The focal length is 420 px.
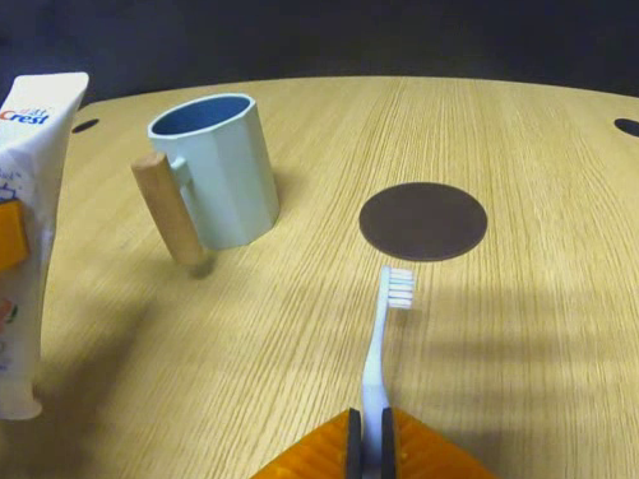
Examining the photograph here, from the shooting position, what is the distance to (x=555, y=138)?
1.156 ft

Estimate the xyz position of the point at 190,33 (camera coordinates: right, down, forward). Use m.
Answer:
(-0.220, -0.377, 0.563)

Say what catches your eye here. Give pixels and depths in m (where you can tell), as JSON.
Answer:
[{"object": "pale-blue plastic toothbrush", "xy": [380, 344]}, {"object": "pale-blue wood-handled cup", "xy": [214, 166], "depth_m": 0.245}]

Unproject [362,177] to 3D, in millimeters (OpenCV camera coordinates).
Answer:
(36, -59, 336)

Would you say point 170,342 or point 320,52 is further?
point 320,52

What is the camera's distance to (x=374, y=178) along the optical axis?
1.088ft

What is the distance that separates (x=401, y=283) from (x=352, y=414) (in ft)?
0.272

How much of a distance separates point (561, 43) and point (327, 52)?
1.101 ft

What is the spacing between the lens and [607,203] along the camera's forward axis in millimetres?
265

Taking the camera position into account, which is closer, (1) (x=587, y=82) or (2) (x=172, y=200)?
(2) (x=172, y=200)

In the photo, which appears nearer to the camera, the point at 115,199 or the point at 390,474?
the point at 390,474

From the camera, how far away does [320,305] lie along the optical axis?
9.27 inches

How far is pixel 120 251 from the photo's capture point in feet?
1.002

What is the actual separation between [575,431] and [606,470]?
0.099 ft

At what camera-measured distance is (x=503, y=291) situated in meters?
0.222

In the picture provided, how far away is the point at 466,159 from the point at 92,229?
0.348 metres

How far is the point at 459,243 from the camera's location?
257 millimetres

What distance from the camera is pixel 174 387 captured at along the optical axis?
202 mm
